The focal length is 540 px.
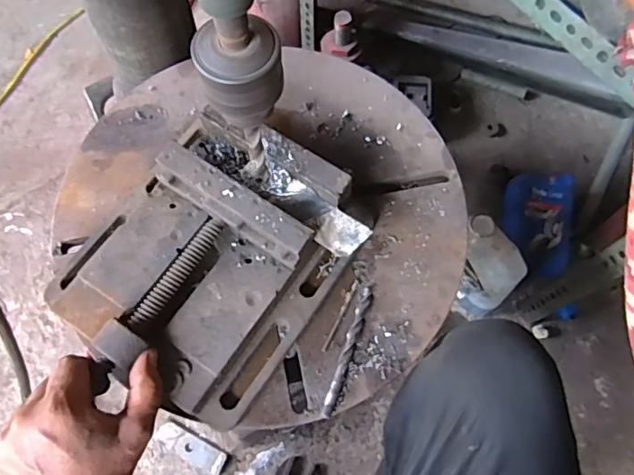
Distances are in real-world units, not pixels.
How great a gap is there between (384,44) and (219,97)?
0.92m

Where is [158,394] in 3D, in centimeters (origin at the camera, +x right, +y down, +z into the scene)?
(-12.0, 11.9, 40.8)

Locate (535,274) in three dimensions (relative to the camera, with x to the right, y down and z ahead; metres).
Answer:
(0.375, 0.064, 0.915)

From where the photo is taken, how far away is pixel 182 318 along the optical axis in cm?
44.4

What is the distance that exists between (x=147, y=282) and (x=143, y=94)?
0.749 ft

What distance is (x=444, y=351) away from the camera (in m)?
0.45

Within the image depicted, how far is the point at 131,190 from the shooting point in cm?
52.5

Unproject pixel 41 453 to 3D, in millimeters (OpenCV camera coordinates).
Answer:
(-187, 147, 367)

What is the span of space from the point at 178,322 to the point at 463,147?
2.529ft

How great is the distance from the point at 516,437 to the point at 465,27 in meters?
0.94

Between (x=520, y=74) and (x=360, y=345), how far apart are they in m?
0.80

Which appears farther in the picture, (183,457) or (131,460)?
(183,457)

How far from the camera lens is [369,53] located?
45.52 inches

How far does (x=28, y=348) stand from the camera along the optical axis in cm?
87.8

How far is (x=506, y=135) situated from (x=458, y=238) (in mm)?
620

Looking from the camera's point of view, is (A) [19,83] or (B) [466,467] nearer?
(B) [466,467]

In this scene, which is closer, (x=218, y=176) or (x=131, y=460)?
(x=131, y=460)

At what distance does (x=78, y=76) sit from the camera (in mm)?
1090

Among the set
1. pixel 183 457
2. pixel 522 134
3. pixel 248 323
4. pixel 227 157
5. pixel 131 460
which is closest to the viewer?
pixel 131 460

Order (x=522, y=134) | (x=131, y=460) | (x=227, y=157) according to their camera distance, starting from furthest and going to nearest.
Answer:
1. (x=522, y=134)
2. (x=227, y=157)
3. (x=131, y=460)

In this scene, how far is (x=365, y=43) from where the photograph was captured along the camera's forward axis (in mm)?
1152

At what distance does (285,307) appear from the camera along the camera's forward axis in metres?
0.48

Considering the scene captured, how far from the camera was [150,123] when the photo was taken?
560 millimetres
